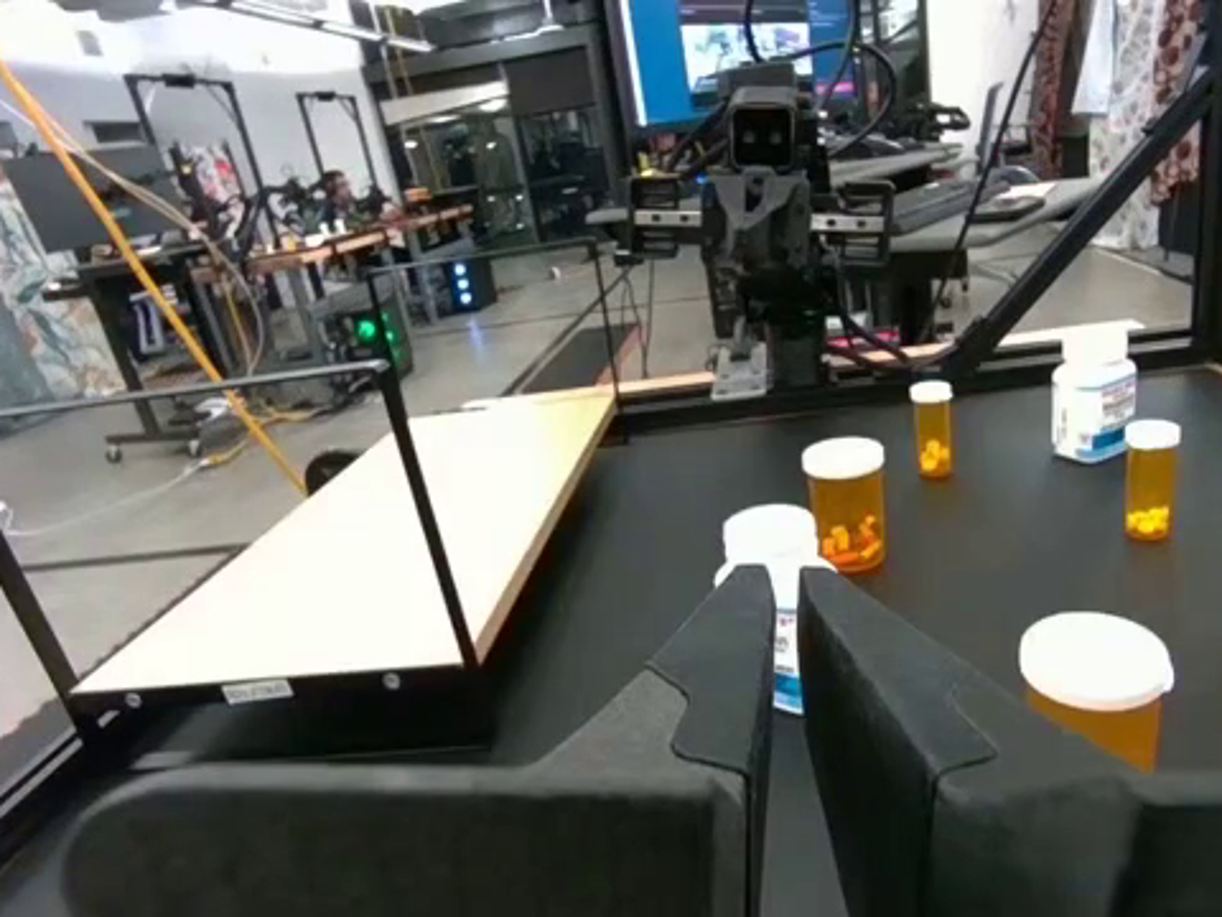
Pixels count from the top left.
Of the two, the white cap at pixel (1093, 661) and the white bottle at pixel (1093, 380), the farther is the white bottle.
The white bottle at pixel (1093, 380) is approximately 2.0 in in width.
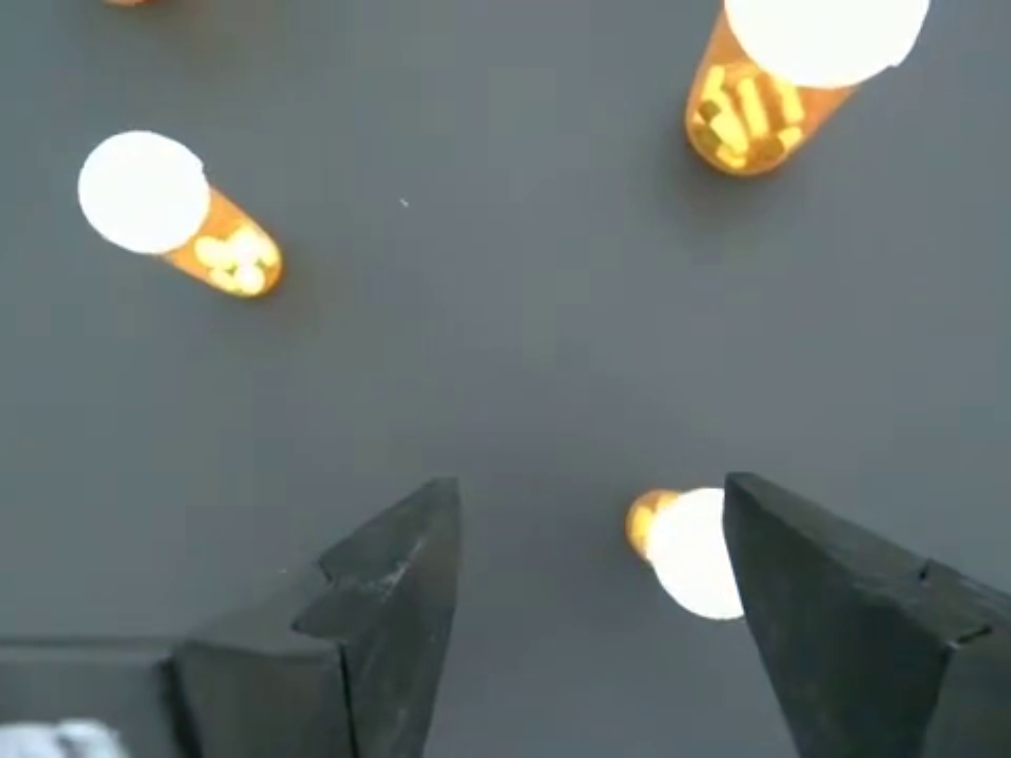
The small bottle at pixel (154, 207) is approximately 0.9 in in width.
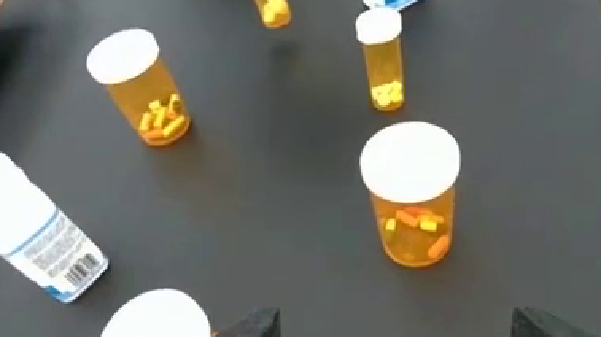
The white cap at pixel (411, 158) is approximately 1.8 in in width.
